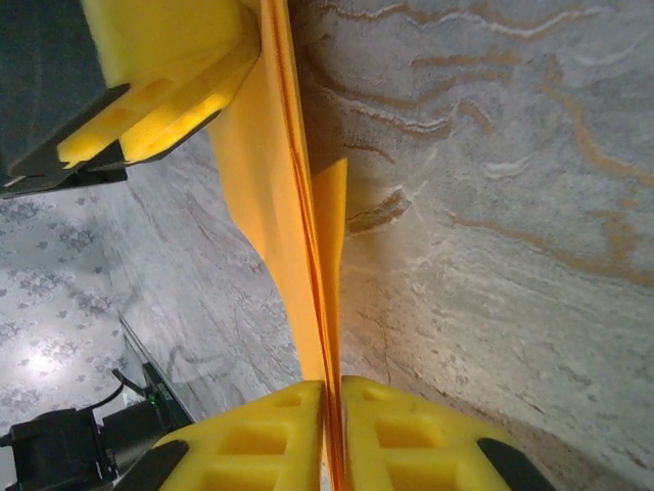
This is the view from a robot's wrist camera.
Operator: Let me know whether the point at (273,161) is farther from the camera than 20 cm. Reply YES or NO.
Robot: NO
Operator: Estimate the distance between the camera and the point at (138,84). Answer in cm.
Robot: 8.7
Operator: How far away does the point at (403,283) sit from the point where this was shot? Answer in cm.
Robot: 9.9
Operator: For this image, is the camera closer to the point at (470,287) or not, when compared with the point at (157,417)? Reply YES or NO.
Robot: YES
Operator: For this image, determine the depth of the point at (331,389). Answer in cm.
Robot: 8.9
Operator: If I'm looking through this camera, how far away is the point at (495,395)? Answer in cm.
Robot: 8.4
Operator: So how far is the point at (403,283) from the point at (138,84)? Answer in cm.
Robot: 7.6
